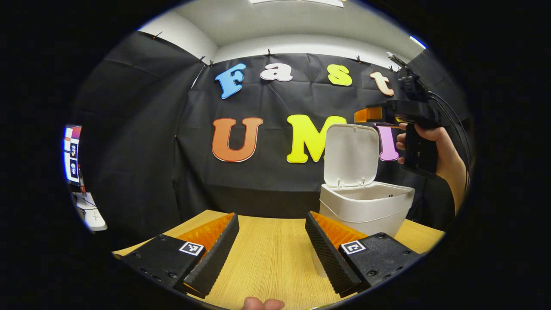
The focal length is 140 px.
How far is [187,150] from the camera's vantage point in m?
0.66

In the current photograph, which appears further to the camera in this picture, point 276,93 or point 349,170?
point 276,93

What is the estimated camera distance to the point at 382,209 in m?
0.16

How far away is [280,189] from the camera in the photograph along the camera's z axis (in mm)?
669

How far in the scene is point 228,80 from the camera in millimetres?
767

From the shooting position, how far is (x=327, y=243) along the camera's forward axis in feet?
0.26

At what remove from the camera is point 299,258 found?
0.30 meters

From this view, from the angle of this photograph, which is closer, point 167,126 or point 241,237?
point 241,237

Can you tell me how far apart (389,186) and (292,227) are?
435 millimetres

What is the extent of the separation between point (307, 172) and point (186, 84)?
1003 millimetres

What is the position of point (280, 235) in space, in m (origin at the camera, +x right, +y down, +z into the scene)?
(0.023, 0.336, 0.453)

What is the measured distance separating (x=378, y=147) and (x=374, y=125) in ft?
1.51

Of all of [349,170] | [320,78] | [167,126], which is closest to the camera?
[349,170]

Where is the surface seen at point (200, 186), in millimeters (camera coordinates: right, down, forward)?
(-415, 174, 677)

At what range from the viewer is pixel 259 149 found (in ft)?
2.31

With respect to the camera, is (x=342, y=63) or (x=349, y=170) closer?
(x=349, y=170)

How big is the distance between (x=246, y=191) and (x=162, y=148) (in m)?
0.55

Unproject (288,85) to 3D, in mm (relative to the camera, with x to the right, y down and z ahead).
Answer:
(88, -517, 737)

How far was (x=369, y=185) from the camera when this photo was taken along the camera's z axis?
1.079 ft

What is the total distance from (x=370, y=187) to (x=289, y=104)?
0.63 metres

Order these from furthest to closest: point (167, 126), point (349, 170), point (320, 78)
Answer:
point (320, 78) → point (167, 126) → point (349, 170)

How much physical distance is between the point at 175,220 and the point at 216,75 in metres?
1.16

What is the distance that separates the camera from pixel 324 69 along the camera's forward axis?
0.71 metres
